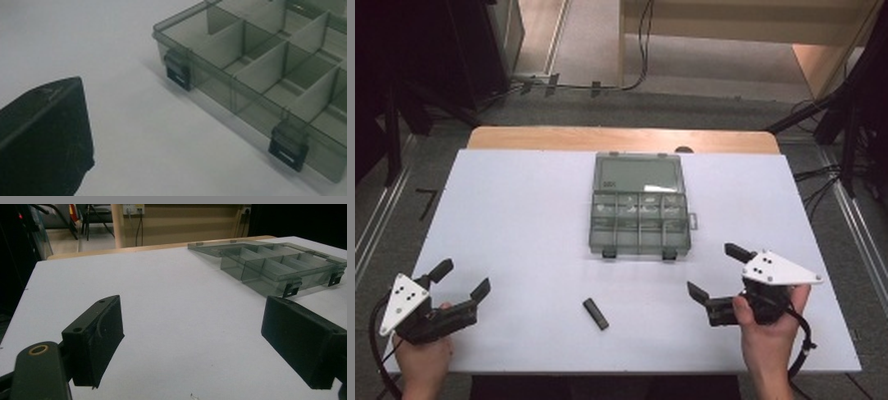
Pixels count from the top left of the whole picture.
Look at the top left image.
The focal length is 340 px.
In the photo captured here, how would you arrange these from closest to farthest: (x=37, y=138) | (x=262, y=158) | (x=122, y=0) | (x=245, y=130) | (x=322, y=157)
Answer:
(x=37, y=138) → (x=322, y=157) → (x=262, y=158) → (x=245, y=130) → (x=122, y=0)

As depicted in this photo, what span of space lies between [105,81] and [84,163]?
240 mm

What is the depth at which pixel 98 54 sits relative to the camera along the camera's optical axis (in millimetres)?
355

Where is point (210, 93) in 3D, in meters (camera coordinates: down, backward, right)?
(-0.003, -0.283, 0.031)

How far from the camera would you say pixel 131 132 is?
27.4 cm

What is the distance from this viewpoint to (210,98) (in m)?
0.287

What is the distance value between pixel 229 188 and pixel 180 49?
11.7 centimetres

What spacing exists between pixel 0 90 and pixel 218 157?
207mm

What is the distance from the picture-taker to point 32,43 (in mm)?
382

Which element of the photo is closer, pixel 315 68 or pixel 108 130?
pixel 315 68

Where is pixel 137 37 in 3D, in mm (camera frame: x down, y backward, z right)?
(-63, -368, -35)

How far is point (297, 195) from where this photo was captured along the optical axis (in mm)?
213

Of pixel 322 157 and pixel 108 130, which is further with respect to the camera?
pixel 108 130

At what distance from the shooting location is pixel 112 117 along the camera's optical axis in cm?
28.9

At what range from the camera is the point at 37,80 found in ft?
1.106

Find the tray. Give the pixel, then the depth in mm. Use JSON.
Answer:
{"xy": [280, 66], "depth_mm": 281}

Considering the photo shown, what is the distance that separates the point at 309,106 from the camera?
0.787 ft

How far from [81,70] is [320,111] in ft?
0.722
